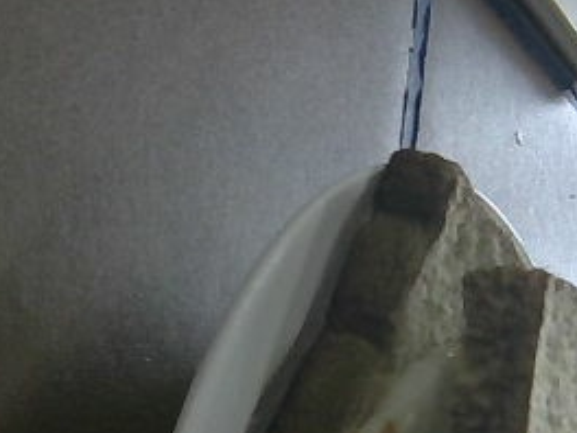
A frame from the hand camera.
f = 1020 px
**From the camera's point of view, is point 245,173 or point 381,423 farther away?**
point 245,173

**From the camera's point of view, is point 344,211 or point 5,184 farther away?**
point 344,211

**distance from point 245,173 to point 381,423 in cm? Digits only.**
6.9

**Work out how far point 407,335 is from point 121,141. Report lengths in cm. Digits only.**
6.6

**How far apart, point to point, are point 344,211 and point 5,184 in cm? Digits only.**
6.5

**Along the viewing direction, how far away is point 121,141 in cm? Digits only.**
19.5

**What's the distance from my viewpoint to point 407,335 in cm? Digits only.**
19.5

